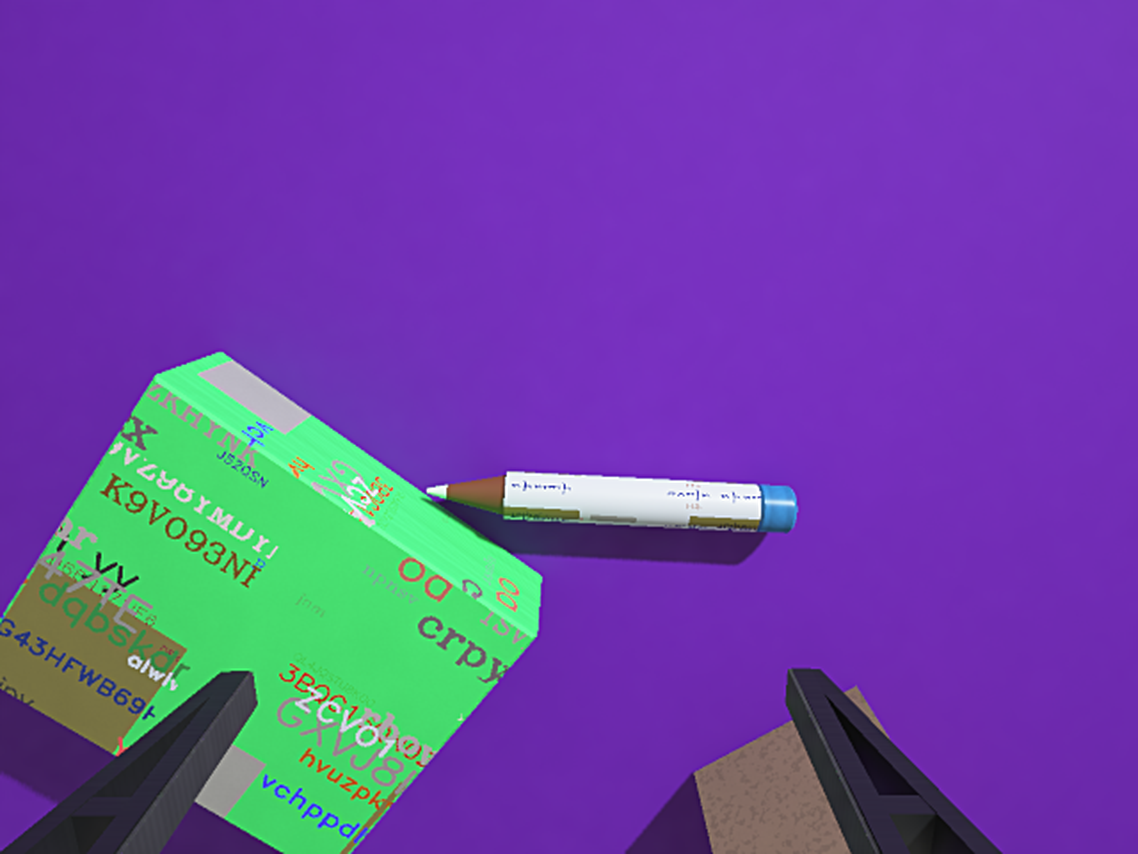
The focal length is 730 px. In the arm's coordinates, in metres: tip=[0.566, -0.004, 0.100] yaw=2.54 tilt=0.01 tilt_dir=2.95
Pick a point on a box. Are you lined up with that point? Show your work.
Box: pixel (272, 591)
Where the gripper would land: (537, 520)
Offset right in the picture: about -0.060 m
Offset up in the picture: about -0.007 m
Picture right, in the arm's axes = (cos(yaw), sin(yaw)) = (cos(2.54), sin(2.54)) = (-0.824, 0.566)
Picture up, in the arm's axes = (-sin(yaw), cos(yaw)) = (-0.566, -0.824)
Move = offset right * picture right + offset up * picture up = -0.060 * (-0.824, 0.566) + (-0.007) * (-0.566, -0.824) = (0.053, -0.028) m
Target = tip + move = (0.566, -0.004) + (0.053, -0.028) = (0.619, -0.032) m
Length of the move = sqrt(0.053^2 + (-0.028)^2) = 0.060 m
Lined up (within 0.02 m)? 0.060 >= 0.02, so no
